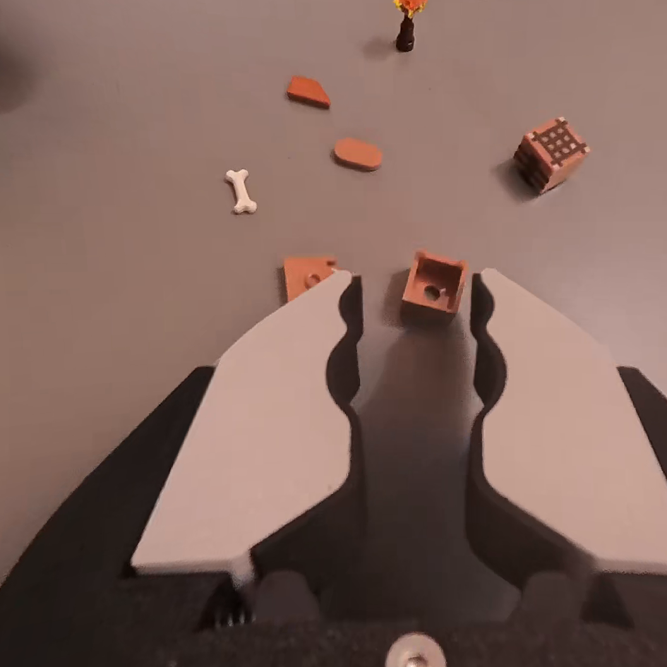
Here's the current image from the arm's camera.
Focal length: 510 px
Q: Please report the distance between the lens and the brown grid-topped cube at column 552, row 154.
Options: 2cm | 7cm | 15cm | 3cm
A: 15cm
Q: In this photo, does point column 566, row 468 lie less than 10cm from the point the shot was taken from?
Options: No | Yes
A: Yes
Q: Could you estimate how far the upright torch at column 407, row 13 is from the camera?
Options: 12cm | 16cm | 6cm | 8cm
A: 16cm
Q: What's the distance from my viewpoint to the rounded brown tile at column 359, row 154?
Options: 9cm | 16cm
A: 16cm
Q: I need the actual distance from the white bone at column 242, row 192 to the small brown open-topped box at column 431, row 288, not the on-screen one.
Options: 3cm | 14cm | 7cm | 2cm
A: 7cm
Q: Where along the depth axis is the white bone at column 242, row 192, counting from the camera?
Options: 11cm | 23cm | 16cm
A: 16cm
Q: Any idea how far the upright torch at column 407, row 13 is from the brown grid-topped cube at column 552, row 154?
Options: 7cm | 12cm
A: 7cm
